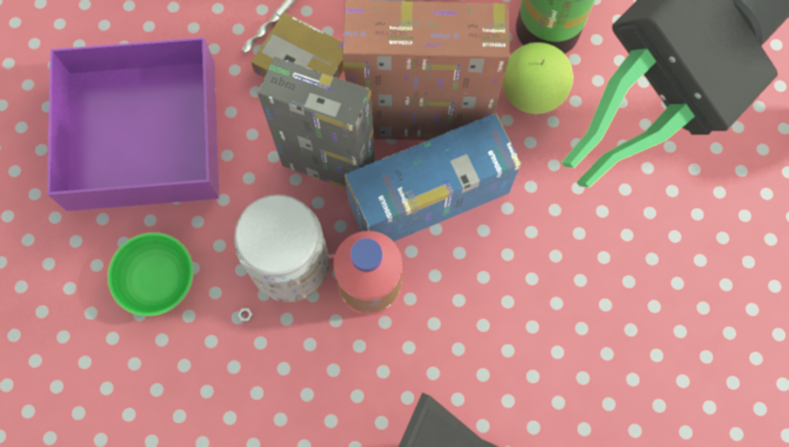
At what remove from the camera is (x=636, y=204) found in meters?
1.008

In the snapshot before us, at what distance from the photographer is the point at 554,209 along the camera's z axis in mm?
1006

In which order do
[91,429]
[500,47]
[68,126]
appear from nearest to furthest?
[500,47] < [91,429] < [68,126]

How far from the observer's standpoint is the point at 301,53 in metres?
1.027

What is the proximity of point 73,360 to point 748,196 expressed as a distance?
75.2 centimetres

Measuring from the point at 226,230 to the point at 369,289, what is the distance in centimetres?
20.9

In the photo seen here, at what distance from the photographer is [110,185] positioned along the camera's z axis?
1.009 metres

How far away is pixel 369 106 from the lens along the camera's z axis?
2.813 feet

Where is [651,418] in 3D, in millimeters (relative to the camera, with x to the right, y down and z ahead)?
(266, 201, 944)

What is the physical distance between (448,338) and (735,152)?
0.387m

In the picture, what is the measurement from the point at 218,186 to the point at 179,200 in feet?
0.148

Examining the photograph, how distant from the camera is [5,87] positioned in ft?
3.428

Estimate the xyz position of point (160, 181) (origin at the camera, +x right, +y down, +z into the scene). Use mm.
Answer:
(-259, -47, 1011)

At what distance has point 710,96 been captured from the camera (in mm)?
656

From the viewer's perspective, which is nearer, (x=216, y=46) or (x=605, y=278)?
(x=605, y=278)

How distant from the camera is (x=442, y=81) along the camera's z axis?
2.879ft

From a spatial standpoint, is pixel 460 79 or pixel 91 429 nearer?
pixel 460 79
